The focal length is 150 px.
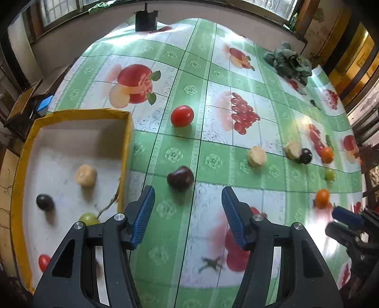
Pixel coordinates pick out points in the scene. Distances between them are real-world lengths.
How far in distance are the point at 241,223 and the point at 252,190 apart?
12.0 cm

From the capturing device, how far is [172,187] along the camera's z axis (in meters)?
0.157

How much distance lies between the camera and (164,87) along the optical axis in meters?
0.221

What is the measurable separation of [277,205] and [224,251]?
0.326 feet

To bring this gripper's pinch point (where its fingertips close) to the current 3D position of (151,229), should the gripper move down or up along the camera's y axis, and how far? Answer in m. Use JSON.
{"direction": "down", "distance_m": 0.049}

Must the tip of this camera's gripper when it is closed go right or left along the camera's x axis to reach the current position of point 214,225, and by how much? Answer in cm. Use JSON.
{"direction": "right", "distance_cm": 3.2}

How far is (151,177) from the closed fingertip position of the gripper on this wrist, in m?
0.061

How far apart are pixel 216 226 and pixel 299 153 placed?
179 millimetres

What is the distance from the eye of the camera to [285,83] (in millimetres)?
314

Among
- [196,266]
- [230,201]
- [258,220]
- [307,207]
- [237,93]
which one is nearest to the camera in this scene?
[258,220]

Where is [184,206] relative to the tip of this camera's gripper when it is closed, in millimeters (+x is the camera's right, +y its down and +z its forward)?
(-3, 24, 32)

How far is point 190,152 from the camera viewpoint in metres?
0.191

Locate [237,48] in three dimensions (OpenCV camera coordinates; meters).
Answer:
(0.141, -0.304, 0.316)

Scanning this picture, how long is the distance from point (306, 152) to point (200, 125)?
190 mm

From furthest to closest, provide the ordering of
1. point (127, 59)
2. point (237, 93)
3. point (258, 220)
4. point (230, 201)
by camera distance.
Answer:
point (237, 93) → point (127, 59) → point (230, 201) → point (258, 220)

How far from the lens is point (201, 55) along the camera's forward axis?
0.261 meters

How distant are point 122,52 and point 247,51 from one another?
34.6cm

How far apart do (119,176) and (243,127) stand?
19.3 centimetres

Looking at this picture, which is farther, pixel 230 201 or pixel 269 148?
pixel 269 148

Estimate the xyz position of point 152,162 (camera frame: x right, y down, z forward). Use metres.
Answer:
(-0.045, 0.010, 0.181)

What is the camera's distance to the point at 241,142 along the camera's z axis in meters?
0.206

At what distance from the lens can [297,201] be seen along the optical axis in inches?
6.93

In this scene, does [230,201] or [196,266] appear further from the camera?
[196,266]

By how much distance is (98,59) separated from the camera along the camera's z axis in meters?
0.197

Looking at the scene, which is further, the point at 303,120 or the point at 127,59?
the point at 303,120

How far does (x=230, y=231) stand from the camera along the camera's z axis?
153mm

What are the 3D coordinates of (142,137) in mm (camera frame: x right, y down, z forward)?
(-62, -23, 193)
